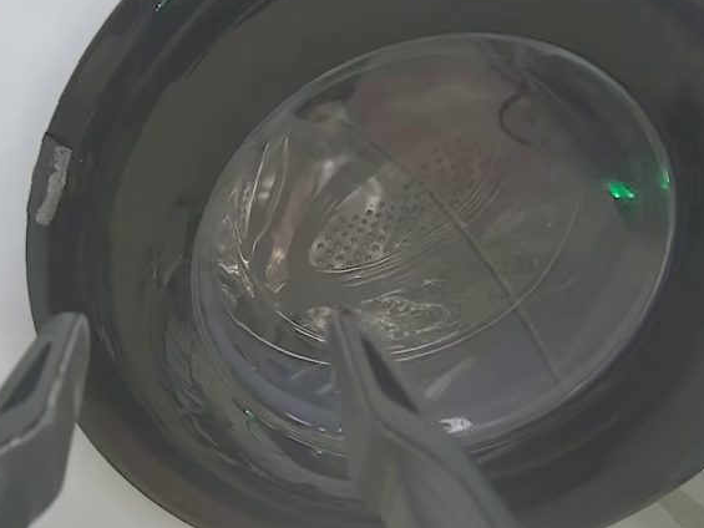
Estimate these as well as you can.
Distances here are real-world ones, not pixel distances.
distance between point (21, 248) and point (644, 173) ... 15.4 inches
point (21, 248) distance to camera ... 14.5 inches
measured depth of point (324, 415) ... 19.3 inches
depth reading for point (562, 304) ... 19.2 inches
point (110, 320) camera distance ... 14.8 inches
